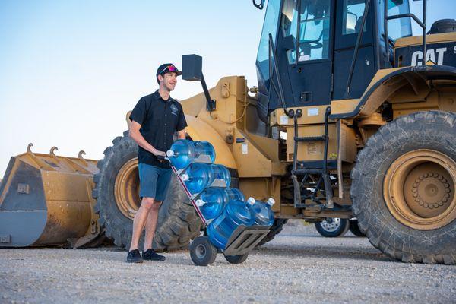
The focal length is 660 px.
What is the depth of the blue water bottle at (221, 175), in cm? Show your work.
Edge pixels: (220, 164), (220, 186)
Real span ≈ 22.6 cm
Apparent span = 186 − 164 = 22 px
Distance = focal length × real span / apparent span = 660 × 22.6 / 22 = 678.0 cm
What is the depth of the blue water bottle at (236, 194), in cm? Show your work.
Edge pixels: (227, 195), (244, 195)
Real span ≈ 16.7 cm
Apparent span = 244 − 227 = 17 px
Distance = focal length × real span / apparent span = 660 × 16.7 / 17 = 648.4 cm
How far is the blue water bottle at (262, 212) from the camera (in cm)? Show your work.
Edge pixels: (269, 197), (269, 226)
Real span ≈ 29.6 cm
Apparent span = 226 − 197 = 29 px
Distance = focal length × real span / apparent span = 660 × 29.6 / 29 = 673.7 cm
